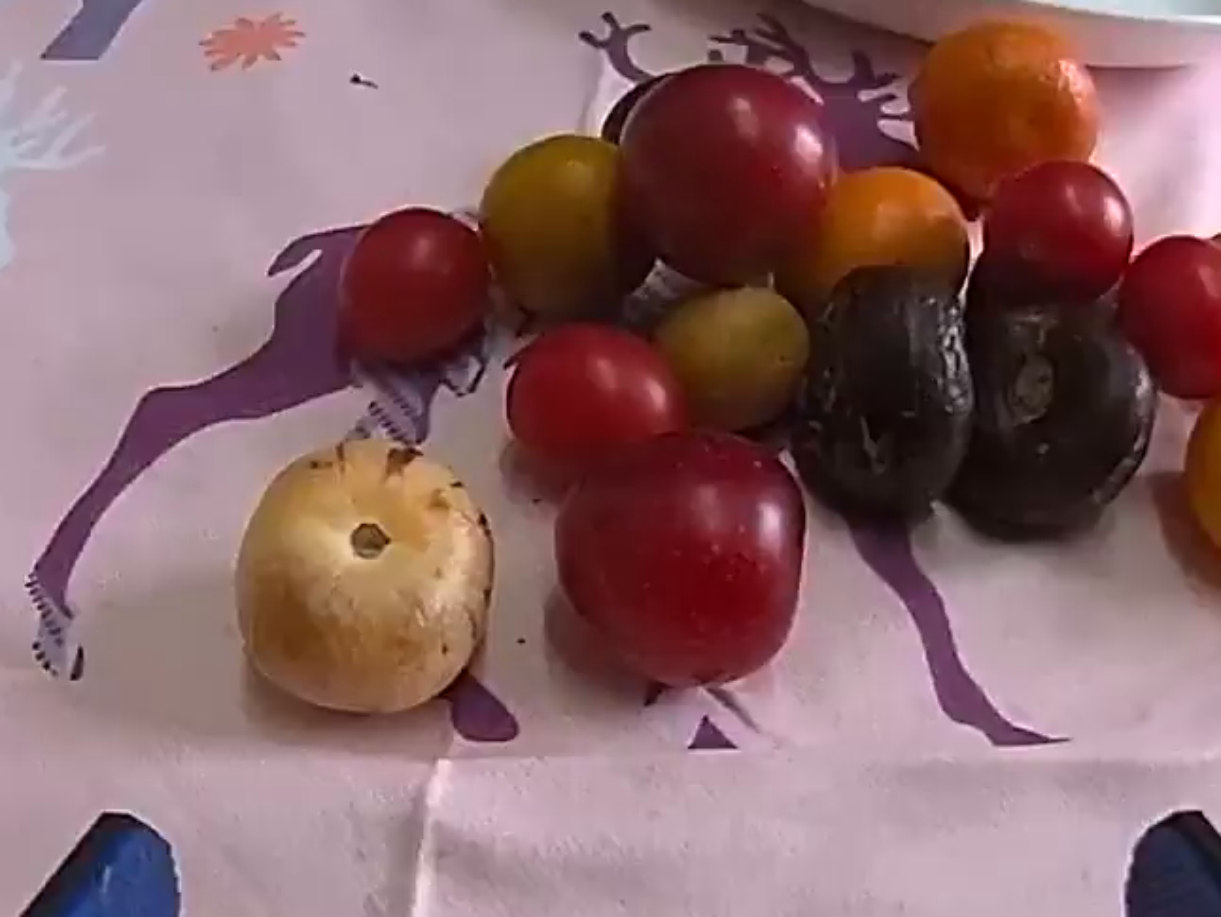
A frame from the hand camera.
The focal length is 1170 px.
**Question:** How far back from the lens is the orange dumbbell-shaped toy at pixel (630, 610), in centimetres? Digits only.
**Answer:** not visible

